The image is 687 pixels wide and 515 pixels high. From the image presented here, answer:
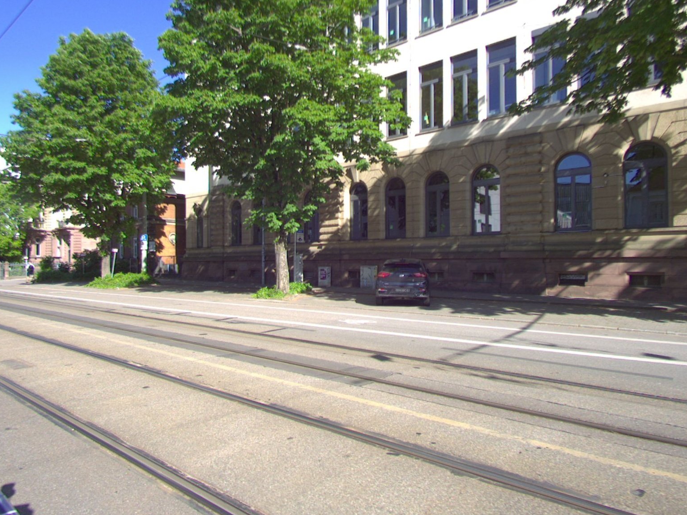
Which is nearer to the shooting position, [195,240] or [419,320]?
[419,320]

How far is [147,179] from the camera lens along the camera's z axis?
87.4 ft

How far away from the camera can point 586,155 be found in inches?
672

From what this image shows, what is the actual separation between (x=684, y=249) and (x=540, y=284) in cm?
446

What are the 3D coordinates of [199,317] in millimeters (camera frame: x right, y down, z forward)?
(-3835, 1555, 11786)

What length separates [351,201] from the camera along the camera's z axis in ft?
78.3

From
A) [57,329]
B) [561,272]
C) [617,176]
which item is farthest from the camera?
[561,272]

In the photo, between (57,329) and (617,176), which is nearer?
(57,329)

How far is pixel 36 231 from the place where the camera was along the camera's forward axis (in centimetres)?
5083

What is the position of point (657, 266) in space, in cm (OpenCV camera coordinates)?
(1043, 27, 1530)

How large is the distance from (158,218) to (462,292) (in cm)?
2908

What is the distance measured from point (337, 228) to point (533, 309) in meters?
12.1

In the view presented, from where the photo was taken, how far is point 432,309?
13.7m

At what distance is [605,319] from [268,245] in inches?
764

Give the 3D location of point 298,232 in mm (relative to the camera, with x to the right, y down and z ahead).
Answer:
(-2231, -1207, 21942)

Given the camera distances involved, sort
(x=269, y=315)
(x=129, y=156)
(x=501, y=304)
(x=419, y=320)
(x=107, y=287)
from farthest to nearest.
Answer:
1. (x=129, y=156)
2. (x=107, y=287)
3. (x=501, y=304)
4. (x=269, y=315)
5. (x=419, y=320)

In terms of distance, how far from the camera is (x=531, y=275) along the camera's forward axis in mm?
17610

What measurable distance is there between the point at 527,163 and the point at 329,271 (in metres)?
10.7

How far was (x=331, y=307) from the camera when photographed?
1476 cm

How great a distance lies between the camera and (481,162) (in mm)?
19138

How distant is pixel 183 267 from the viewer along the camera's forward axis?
4001 centimetres

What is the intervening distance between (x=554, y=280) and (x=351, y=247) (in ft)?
32.3

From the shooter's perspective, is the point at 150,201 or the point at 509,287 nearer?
the point at 509,287
